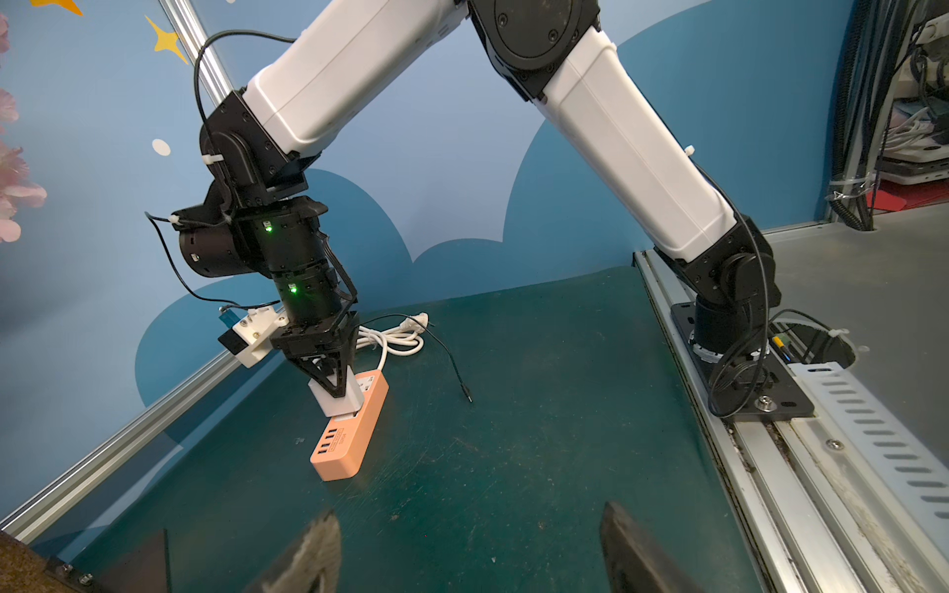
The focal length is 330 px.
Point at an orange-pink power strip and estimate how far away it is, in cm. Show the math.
Pixel: (349, 441)
Endpoints: (336, 417), (372, 434)
Apparent size = sqrt((372 - 336)^2 + (434 - 417)^2) = 40 px
True size ≈ 4.8 cm
Depth = focal length * true size / apparent size = 330 * 4.8 / 40 = 39.6 cm
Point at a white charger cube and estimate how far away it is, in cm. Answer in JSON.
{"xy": [335, 403], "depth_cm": 40.6}
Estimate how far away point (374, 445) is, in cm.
40.3
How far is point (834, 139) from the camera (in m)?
0.499
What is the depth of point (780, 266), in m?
0.479
